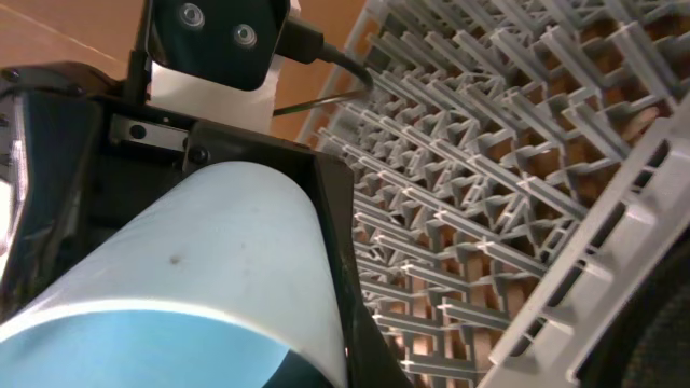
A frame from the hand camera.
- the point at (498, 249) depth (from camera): 30.3cm
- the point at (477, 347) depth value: 31.2cm
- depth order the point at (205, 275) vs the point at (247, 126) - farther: The point at (247, 126)
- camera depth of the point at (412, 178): 45.9cm
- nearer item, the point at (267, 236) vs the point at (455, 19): The point at (267, 236)
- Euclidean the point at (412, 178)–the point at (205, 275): 41.3cm
